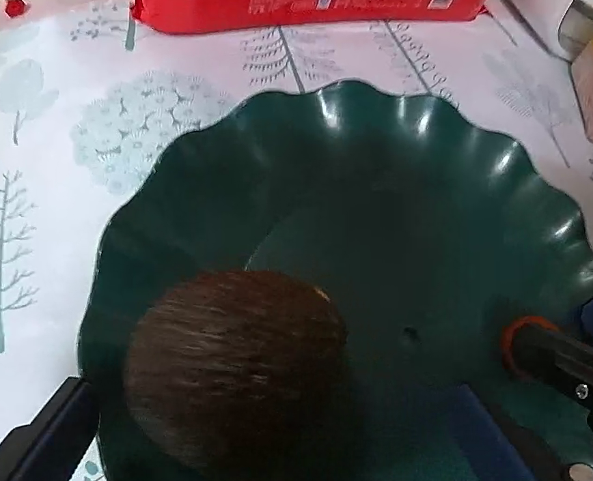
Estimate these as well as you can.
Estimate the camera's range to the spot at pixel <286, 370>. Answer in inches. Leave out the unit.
4.1
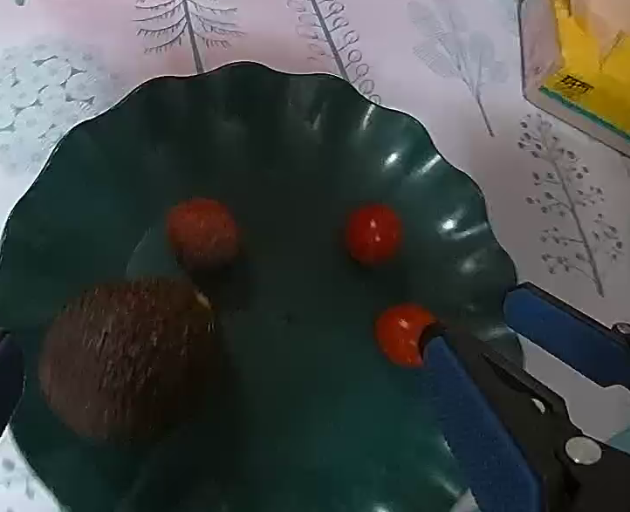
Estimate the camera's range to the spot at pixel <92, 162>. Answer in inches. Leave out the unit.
8.6
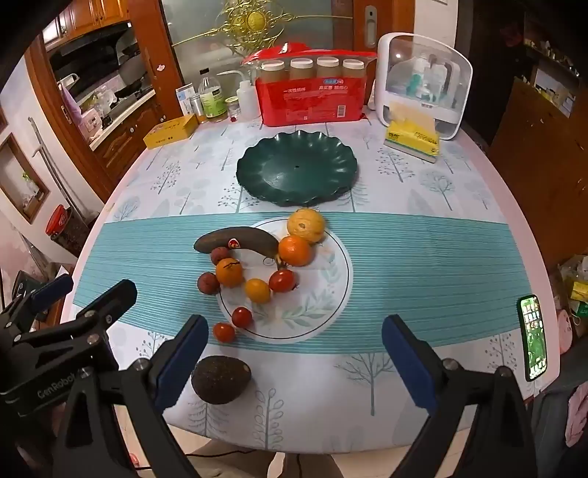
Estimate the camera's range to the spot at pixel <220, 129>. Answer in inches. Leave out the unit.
23.1
